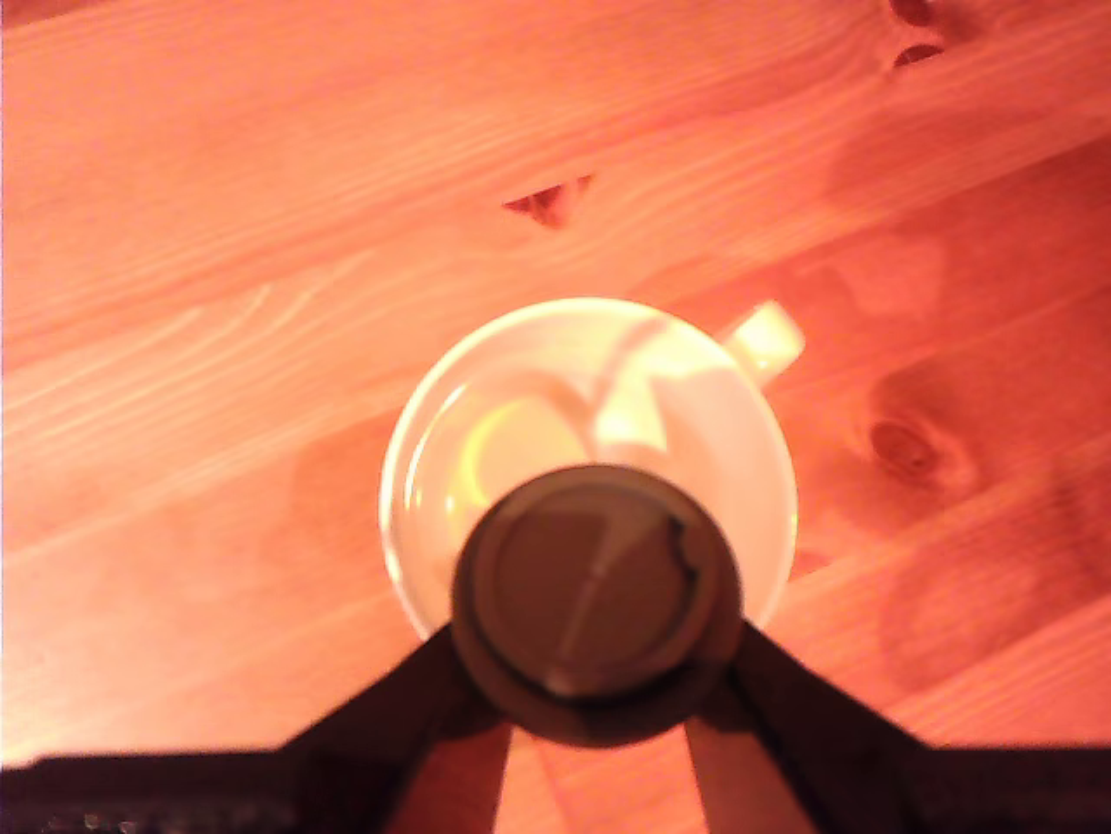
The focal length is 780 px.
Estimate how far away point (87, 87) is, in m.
0.224
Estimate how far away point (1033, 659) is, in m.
0.248
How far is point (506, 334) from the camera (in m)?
0.155
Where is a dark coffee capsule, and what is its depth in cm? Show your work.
Pixel: (594, 602)
Endpoints: (510, 716), (681, 491)
Size in the image = sqrt((681 - 510)**2 + (716 - 491)**2) = 283 px
Physical size ~ 3.4 cm
Depth = focal length * physical size / size in the image = 780 * 3.4 / 283 = 9.4 cm
